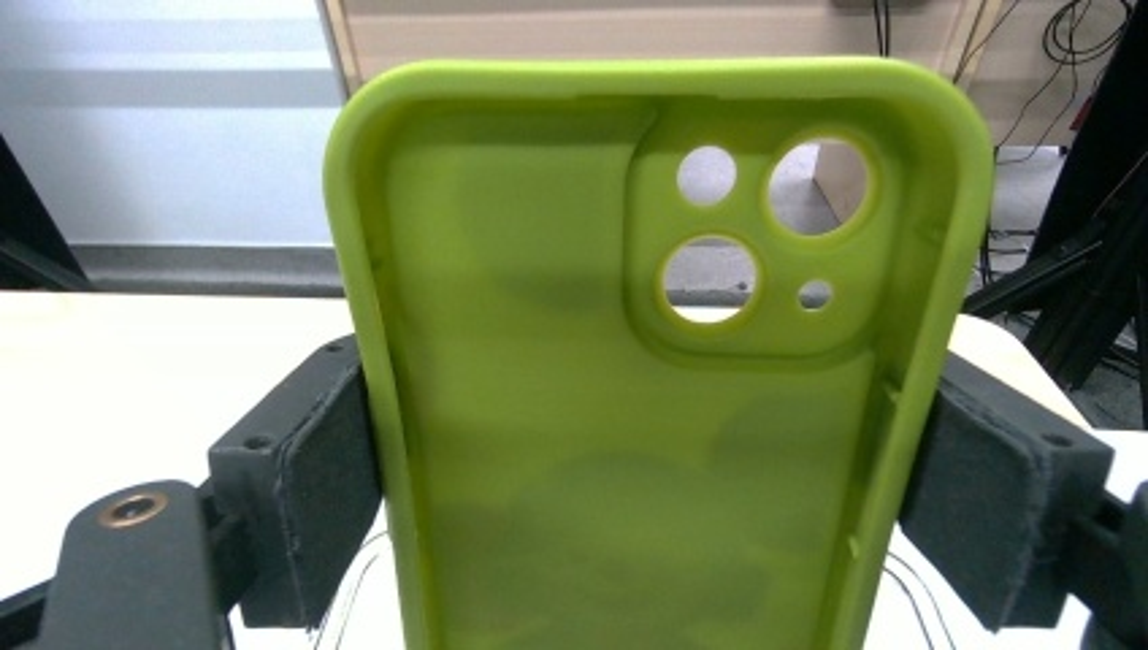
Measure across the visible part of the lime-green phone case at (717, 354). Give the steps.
True span ≈ 7.3 cm
Edge pixels: (364, 354), (943, 354)
Span in pixels = 943 − 364 = 579 px
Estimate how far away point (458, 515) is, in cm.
9.1
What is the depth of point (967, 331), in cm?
29.3
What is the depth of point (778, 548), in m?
0.091
